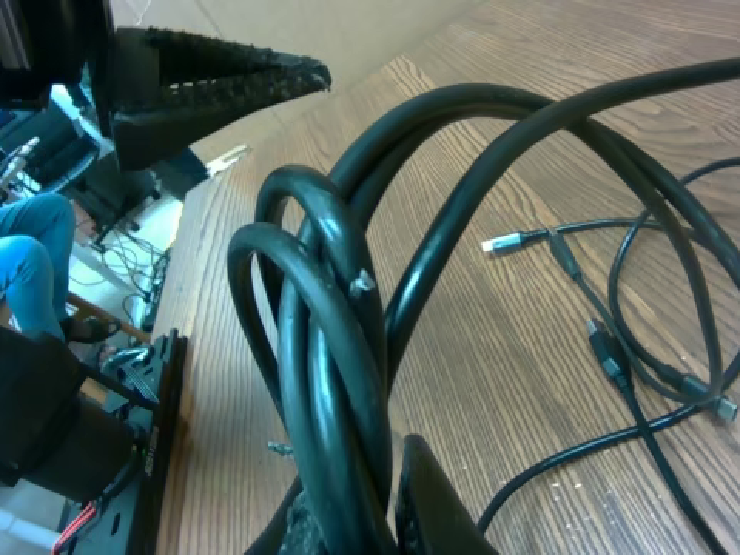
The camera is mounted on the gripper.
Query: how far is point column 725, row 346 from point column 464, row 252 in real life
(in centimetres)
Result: Roughly 19.2 cm
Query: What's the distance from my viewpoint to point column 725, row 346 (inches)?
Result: Roughly 9.9 in
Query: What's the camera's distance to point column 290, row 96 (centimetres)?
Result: Roughly 17.5 cm
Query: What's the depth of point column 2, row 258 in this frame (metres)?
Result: Roughly 1.519 m
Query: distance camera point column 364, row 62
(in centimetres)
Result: Roughly 80.7 cm
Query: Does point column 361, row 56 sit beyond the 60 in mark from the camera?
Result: No
